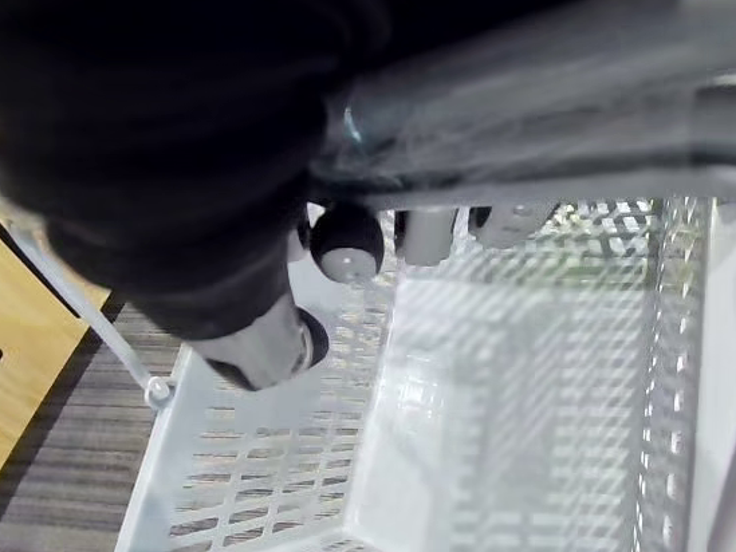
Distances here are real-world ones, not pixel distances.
1. Determine the distance from the spot at pixel (278, 464) to the spot at pixel (451, 393). Round it. Write numbers in words.
seven inches
2. Determine the distance from the spot at pixel (436, 231) to the spot at pixel (557, 488). Round it. Write numbers in words.
twelve inches
3. Determine the distance from the spot at pixel (317, 185) to the spot at pixel (575, 373). Round it. Write numbers in words.
thirteen inches
4. Tell me if the spot at pixel (260, 454) is farther away than the spot at pixel (317, 185). Return a boolean.
true
5. Distance from camera to the spot at pixel (575, 373) minus distance to the spot at pixel (436, 231): what is it? Round it. Write numbers in words.
nine inches
